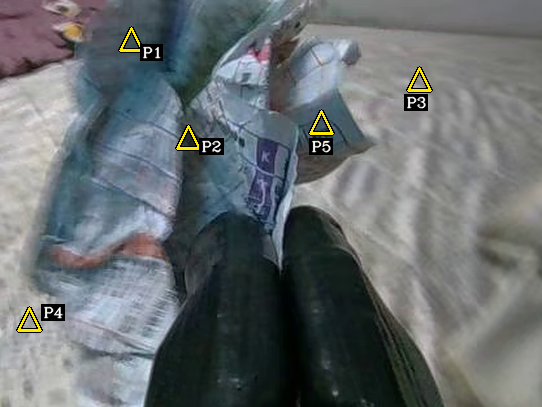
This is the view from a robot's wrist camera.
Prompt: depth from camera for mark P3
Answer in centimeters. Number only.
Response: 87.3

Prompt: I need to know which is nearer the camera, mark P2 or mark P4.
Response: mark P2

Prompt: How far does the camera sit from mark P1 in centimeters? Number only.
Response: 12.6

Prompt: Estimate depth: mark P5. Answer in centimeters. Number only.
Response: 11.6

